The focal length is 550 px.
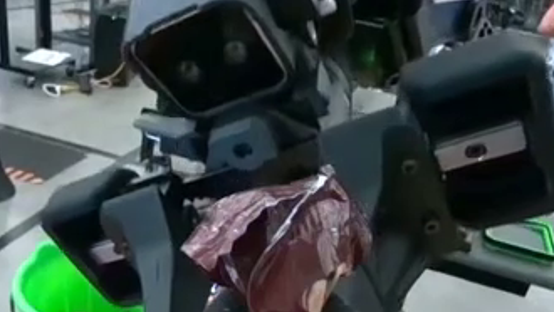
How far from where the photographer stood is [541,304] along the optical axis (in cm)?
245.6

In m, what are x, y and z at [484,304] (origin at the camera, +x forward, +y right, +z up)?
(2.377, 0.891, -0.645)

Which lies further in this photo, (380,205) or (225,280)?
(380,205)

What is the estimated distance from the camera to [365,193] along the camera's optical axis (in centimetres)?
16.3

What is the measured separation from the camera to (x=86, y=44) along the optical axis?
4.615 meters

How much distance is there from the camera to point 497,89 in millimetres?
165

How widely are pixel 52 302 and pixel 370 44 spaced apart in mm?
474

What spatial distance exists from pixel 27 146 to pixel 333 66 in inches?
127.76

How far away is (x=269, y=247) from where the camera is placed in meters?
0.084

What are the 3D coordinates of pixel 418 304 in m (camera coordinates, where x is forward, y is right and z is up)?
(2.280, 0.589, -0.623)

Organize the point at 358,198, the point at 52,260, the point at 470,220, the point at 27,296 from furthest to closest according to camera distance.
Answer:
the point at 52,260 > the point at 27,296 > the point at 470,220 > the point at 358,198

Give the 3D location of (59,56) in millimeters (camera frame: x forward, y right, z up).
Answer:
(3851, -1559, 714)

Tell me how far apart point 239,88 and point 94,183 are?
7.2 centimetres

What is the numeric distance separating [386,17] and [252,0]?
12.9 centimetres

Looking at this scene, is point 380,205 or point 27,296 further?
point 27,296

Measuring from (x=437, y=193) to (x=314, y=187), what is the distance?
0.092 meters

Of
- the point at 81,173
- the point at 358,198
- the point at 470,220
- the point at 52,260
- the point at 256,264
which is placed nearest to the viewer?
the point at 256,264

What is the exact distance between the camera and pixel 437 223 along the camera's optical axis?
178 mm

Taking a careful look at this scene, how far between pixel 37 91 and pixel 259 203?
434.3 centimetres

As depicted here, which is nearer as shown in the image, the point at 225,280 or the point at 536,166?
the point at 225,280

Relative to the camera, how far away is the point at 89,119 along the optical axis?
367.3cm

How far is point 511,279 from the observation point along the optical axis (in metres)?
0.886

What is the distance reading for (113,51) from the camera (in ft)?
13.933
